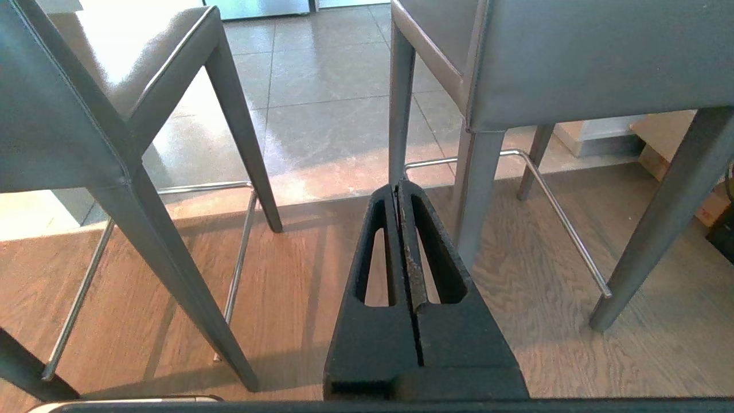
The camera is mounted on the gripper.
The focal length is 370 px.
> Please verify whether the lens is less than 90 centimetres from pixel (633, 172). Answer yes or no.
No.
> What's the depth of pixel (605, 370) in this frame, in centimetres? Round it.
74 centimetres.
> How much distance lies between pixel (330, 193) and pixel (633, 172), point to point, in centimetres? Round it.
95 centimetres.
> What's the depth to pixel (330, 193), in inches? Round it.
45 inches.
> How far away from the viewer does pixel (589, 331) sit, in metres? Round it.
0.80 metres.
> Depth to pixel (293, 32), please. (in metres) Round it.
2.09 metres.
